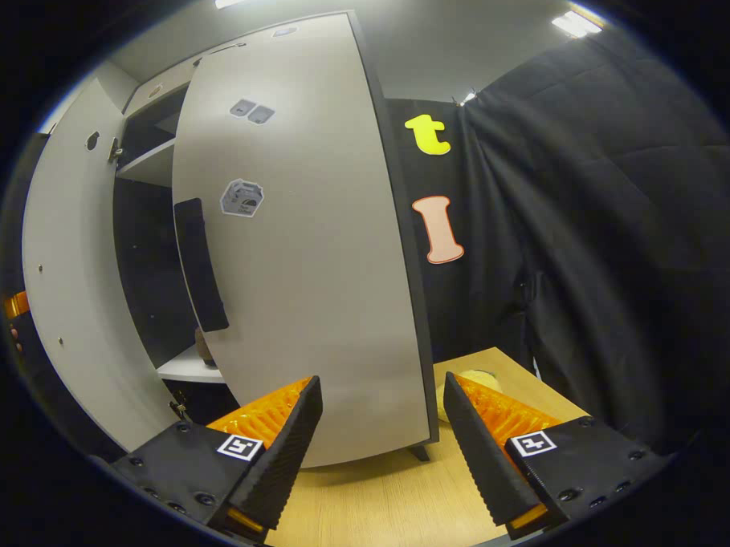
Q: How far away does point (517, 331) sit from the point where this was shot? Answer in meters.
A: 0.868 m
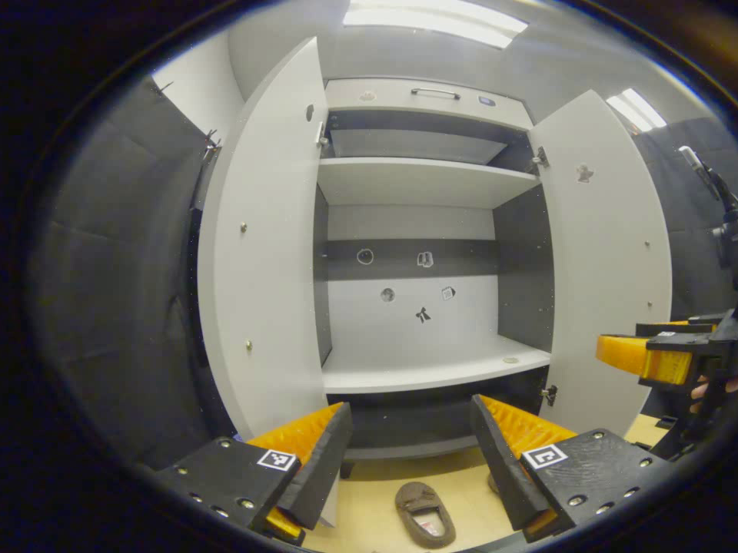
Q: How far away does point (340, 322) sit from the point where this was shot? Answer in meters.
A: 0.584 m
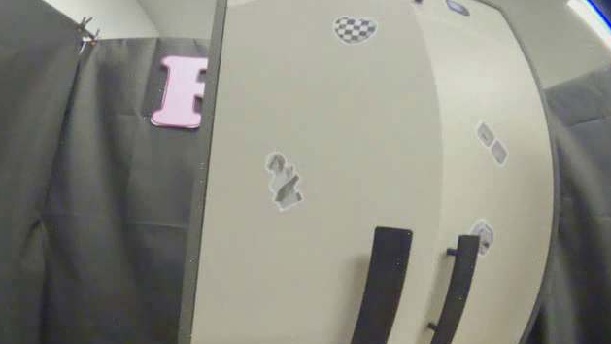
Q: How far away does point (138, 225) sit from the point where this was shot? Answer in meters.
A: 0.796 m
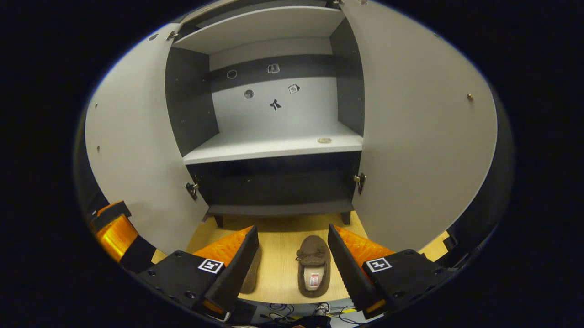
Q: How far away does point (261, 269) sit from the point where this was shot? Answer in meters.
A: 0.300 m
